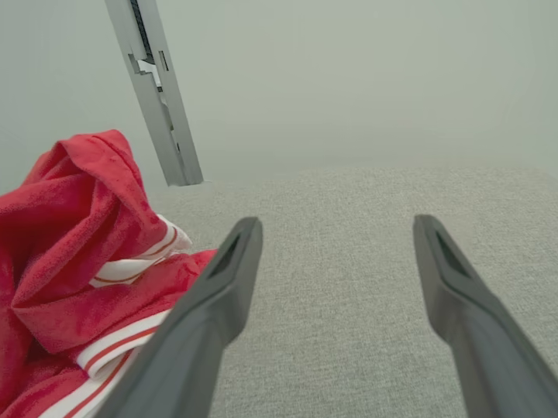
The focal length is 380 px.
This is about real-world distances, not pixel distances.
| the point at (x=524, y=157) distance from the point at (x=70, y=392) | 89.1 centimetres |
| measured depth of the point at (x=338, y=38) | 67.6 centimetres |
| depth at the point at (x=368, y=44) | 68.0 centimetres |
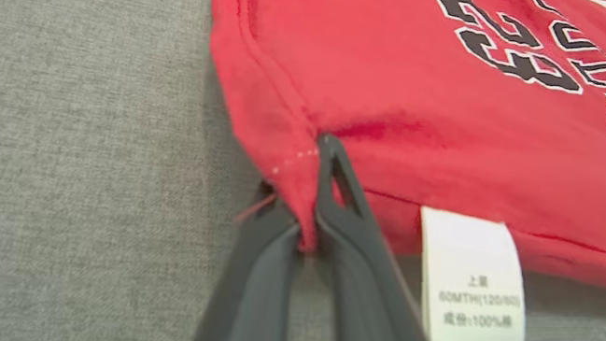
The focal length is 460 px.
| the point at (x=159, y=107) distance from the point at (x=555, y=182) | 13.9 centimetres |
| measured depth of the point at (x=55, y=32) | 16.4 centimetres |
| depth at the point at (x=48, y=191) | 13.3 centimetres |
